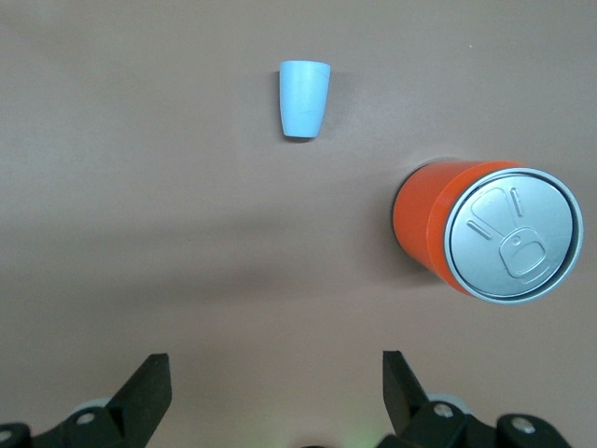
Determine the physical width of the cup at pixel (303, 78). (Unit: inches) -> 2.7 inches, roughly.
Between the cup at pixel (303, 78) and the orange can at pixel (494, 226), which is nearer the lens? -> It's the orange can.
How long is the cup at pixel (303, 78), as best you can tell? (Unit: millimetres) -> I'd put the cup at pixel (303, 78) at 108 millimetres.
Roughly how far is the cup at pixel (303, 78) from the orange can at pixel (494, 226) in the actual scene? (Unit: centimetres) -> roughly 32.4 centimetres
